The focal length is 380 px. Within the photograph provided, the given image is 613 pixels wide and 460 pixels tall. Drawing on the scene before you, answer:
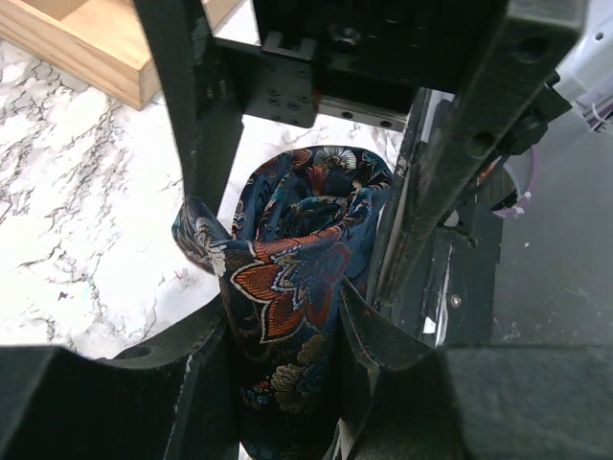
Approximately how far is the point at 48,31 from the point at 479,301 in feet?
1.52

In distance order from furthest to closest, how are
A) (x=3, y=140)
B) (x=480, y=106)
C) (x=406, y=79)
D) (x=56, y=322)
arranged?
(x=3, y=140)
(x=56, y=322)
(x=406, y=79)
(x=480, y=106)

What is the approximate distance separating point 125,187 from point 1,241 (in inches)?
3.63

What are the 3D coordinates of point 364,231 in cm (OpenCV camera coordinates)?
(1.6, -0.1, 11.2)

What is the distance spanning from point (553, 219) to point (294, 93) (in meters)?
0.45

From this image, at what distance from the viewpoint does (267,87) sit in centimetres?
17.3

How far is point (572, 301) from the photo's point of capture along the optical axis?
0.43 m

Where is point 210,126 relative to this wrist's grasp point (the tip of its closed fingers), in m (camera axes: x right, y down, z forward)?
(-0.035, -0.064, 0.010)

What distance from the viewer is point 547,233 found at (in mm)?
470

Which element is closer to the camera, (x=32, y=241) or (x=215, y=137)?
(x=215, y=137)

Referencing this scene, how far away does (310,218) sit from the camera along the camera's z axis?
0.539 feet

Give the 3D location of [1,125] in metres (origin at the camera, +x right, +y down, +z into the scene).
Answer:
(-0.247, -0.088, 0.297)

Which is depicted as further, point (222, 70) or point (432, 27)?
point (222, 70)

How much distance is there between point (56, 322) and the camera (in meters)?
0.25

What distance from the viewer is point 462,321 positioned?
14.52 inches

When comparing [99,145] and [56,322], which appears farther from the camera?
[99,145]

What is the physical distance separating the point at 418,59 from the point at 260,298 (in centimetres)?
10.4

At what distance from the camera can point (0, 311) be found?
246 mm

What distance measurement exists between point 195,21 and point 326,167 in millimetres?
80

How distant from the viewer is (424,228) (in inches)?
5.87

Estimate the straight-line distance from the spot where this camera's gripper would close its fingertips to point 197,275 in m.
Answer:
0.17

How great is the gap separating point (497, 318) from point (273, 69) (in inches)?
13.61

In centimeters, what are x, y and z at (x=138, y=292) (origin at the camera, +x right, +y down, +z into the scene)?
(-12.9, 4.4, 28.1)

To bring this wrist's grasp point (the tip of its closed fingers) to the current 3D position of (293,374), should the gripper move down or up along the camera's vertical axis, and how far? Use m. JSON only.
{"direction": "down", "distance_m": 0.018}

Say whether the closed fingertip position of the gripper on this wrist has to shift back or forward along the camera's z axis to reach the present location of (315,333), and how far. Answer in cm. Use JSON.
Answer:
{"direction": "back", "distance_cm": 5.3}

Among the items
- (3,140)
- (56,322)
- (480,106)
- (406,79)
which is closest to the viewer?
(480,106)

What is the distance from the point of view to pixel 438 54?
0.13 metres
